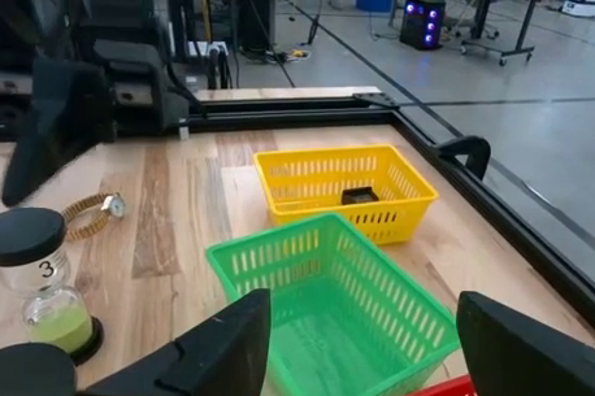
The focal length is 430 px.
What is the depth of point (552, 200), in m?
2.28
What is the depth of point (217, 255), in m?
0.30
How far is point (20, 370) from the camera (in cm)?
16.6
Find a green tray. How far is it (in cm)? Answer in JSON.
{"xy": [364, 336], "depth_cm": 31.7}
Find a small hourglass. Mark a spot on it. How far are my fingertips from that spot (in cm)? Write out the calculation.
Where the fingertips would meet: pixel (365, 307), depth ≈ 10.9 cm
Small hourglass: pixel (14, 240), depth ≈ 22.8 cm
Forward = object depth - fingertip depth = 22.8 - 10.9 = 11.9 cm
Right of the fingertips ≈ -17.8 cm
Down from the fingertips ≈ -1.6 cm
Straight-line distance = √(forward² + right² + down²) = √(11.9² + (-17.8)² + (-1.6)²) = 21.5 cm
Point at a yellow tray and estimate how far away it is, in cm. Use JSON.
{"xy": [305, 175], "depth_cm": 44.7}
